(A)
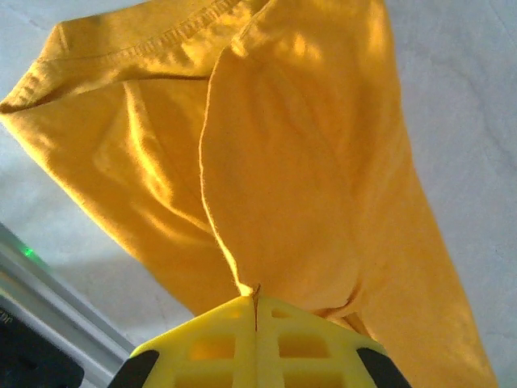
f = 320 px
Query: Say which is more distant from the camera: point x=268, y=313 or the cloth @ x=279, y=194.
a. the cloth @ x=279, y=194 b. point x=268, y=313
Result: a. the cloth @ x=279, y=194
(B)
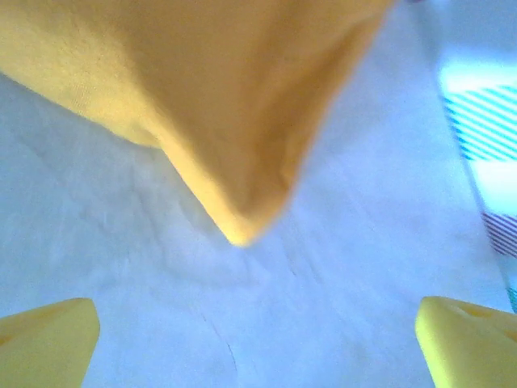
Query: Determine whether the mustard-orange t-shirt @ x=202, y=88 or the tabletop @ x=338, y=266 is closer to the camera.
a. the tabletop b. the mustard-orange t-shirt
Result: b. the mustard-orange t-shirt
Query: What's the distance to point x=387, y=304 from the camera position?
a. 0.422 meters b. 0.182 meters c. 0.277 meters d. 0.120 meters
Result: c. 0.277 meters
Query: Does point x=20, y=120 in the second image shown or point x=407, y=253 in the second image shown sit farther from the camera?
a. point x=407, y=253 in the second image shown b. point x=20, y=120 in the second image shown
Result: a. point x=407, y=253 in the second image shown
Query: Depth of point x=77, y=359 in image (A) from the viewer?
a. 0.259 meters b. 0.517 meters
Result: a. 0.259 meters
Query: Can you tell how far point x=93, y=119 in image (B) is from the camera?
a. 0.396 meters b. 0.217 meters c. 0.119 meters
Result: c. 0.119 meters
